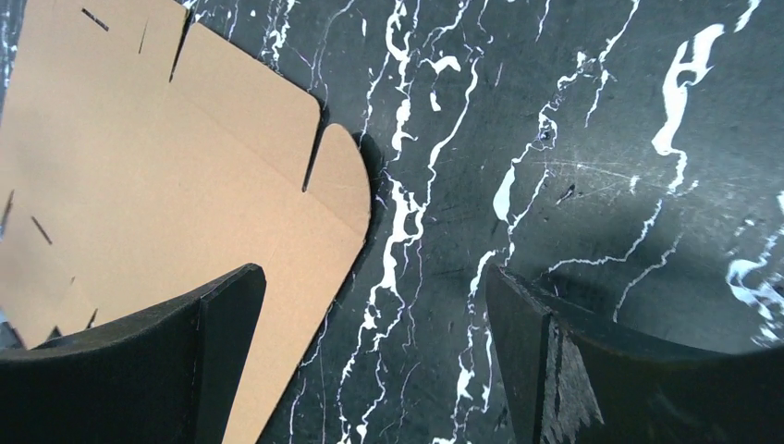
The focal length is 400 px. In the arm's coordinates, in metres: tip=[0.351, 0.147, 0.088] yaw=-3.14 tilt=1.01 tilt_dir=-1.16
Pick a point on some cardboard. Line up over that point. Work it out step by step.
Cardboard: at (153, 166)
Spot straight below the gripper: (452, 260)
Gap right in the image ≈ -0.279 m
Gap up in the image ≈ 0.074 m
Image right, in the arm's axes = (cos(yaw), sin(yaw)) = (cos(-3.14), sin(-3.14)) = (-1.000, -0.002)
Image up, in the arm's axes = (-sin(yaw), cos(yaw)) = (0.002, -1.000)
Move = gap right · image right + gap up · image up = -0.279 · (-1.000, -0.002) + 0.074 · (0.002, -1.000) = (0.279, -0.073) m
New position = tip + move = (0.351, 0.147) + (0.279, -0.073) = (0.630, 0.074) m
Length of the move = √(0.279² + (-0.073)²) = 0.288 m
Lined up before moving (within 0.02 m)? 0.288 ≥ 0.02, so no
